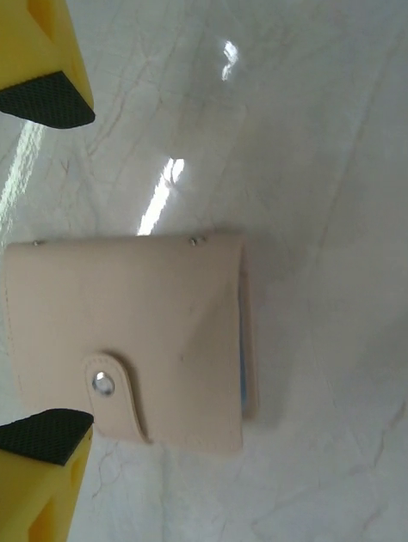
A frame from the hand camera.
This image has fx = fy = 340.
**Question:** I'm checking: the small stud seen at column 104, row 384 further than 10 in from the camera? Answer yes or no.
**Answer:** no

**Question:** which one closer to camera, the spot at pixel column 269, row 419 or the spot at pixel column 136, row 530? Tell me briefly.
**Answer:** The closer one is the spot at pixel column 269, row 419.

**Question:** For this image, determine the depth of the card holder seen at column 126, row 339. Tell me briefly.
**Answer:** 5.0 in or so.

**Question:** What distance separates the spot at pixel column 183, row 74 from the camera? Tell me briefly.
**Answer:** I'd say 4.7 in.

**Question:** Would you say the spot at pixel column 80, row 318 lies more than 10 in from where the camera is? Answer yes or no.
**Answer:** no

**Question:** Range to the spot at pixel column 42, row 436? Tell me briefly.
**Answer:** It's about 3.1 in away.

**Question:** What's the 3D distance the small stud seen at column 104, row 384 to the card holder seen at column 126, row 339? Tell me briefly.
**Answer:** Estimated: 0.8 in.

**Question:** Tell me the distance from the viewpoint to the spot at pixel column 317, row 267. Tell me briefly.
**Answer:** Close to 4.6 in.

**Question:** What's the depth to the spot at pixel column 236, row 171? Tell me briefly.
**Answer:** Looks like 4.7 in.

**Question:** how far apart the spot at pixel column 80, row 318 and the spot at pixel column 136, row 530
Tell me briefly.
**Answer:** My estimate is 4.6 in.

